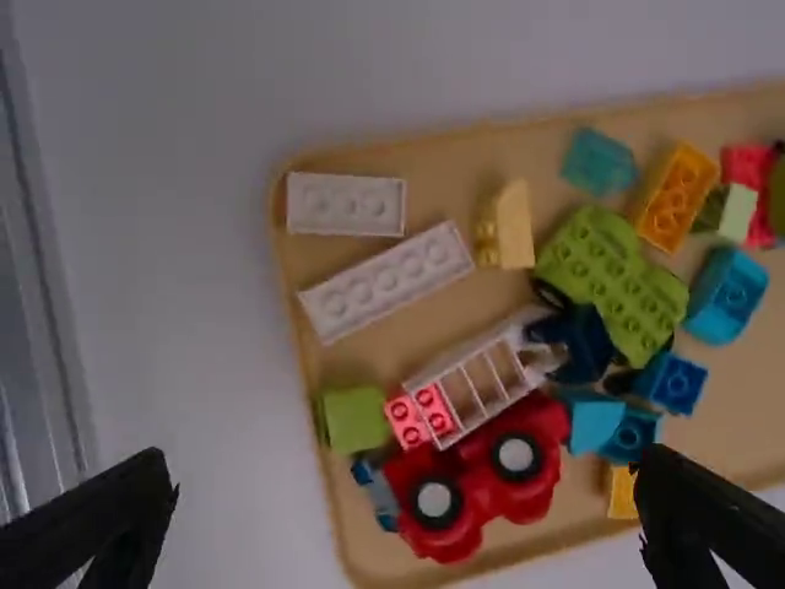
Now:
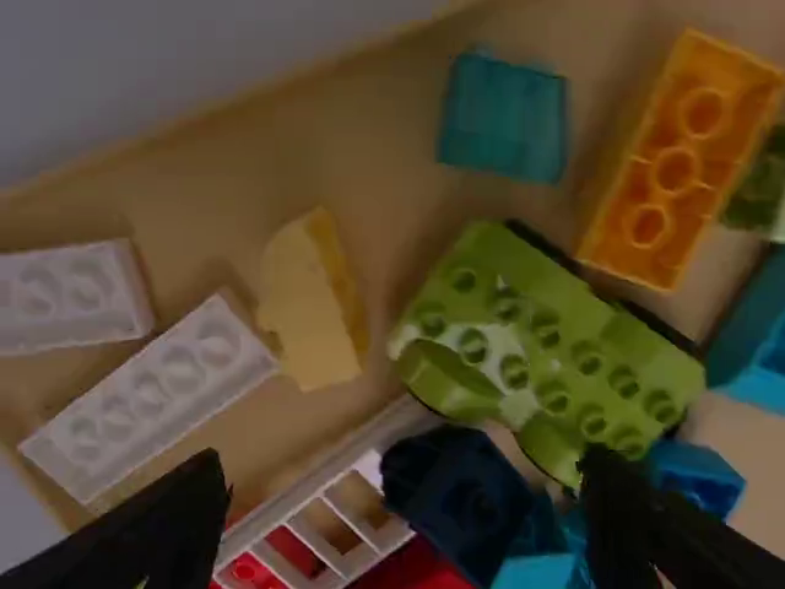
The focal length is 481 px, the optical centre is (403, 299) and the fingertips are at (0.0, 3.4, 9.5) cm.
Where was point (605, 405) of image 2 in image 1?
[640, 315]
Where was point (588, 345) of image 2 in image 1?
[634, 279]
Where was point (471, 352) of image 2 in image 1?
[580, 271]
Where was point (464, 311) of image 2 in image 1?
[578, 249]
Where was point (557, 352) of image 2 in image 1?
[620, 280]
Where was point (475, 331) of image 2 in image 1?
[583, 261]
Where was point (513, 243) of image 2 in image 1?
[605, 218]
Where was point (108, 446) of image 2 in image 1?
[353, 306]
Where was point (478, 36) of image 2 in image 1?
[592, 127]
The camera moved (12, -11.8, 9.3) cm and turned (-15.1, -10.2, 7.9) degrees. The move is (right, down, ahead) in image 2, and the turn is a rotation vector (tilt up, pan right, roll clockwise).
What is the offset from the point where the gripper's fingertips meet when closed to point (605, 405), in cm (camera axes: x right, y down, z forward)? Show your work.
Same point in image 1: (640, 315)
Lens distortion: small
Without the rotation = (640, 315) rotated by (15.1, 10.2, -7.9) degrees = (761, 135)
Shift in y = 135 − 405 = -270 px
Pixels from centre = 135 − 299 = -164 px
Depth = (focal length × move down − pixels from centre × move ahead) ÷ shift = (481 × (-11.8) − (-164) × 9.3) ÷ (-270) = (-5675.8 − (-1525.2)) ÷ (-270) = -4150.6 ÷ (-270) = 15.4 cm
Right of the camera = (x − centre x) × depth ÷ focal length = (605 − 403) × 15.4 ÷ 481 = 6.5 cm
Down from the camera = (y − centre y) × depth ÷ focal length = (405 − 299) × 15.4 ÷ 481 = 3.4 cm
Offset = (right, down, depth) − fingertips = (6.5, 3.4, 15.4) − (0.0, 3.4, 9.5) = (6.5, 0.0, 5.9) cm
Between the fingers? no
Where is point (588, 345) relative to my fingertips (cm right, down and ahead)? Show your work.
Same point in image 1: (634, 279)
Lens distortion: small
Without the rotation = (634, 279) rotated by (15.1, 10.2, -7.9) degrees = (754, 92)
Shift in y = 92 − 345 = -253 px
Pixels from centre = 92 − 299 = -207 px
Depth = (focal length × move down − pixels from centre × move ahead) ÷ shift = (481 × (-11.8) − (-207) × 9.3) ÷ (-253) = (-5675.8 − (-1925.1)) ÷ (-253) = -3750.7 ÷ (-253) = 14.8 cm
Right of the camera = (x − centre x) × depth ÷ focal length = (588 − 403) × 14.8 ÷ 481 = 5.7 cm
Down from the camera = (y − centre y) × depth ÷ focal length = (345 − 299) × 14.8 ÷ 481 = 1.4 cm
Offset = (right, down, depth) − fingertips = (5.7, 1.4, 14.8) − (0.0, 3.4, 9.5) = (5.7, -2.0, 5.3) cm
Between the fingers? no
